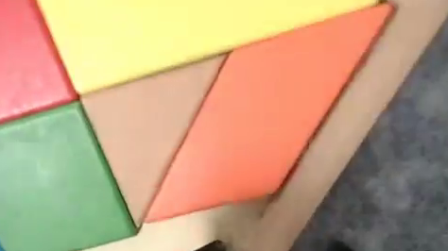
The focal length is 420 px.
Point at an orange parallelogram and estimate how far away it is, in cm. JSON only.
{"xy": [267, 122], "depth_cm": 10.3}
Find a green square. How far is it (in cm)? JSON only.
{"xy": [36, 183], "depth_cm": 10.7}
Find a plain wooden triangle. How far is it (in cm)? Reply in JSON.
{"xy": [149, 117], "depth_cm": 10.3}
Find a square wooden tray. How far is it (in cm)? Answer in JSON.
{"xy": [336, 142], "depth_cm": 10.5}
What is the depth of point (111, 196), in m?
0.11
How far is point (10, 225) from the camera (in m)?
0.11
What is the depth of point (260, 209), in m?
0.12
